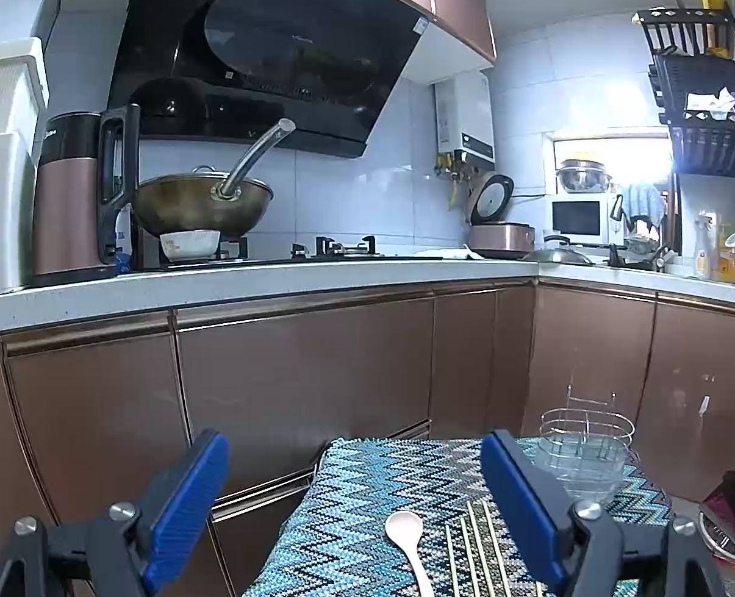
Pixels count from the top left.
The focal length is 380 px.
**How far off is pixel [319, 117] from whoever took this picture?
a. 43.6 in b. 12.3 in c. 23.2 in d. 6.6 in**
a. 43.6 in

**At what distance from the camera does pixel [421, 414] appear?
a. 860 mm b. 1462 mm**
a. 860 mm

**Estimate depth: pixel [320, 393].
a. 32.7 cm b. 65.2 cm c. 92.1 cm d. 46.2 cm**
b. 65.2 cm

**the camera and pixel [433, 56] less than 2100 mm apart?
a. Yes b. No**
a. Yes

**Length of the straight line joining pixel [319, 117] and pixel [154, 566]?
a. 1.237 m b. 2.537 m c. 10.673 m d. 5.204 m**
a. 1.237 m

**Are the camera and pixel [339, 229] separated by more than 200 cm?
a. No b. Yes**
a. No

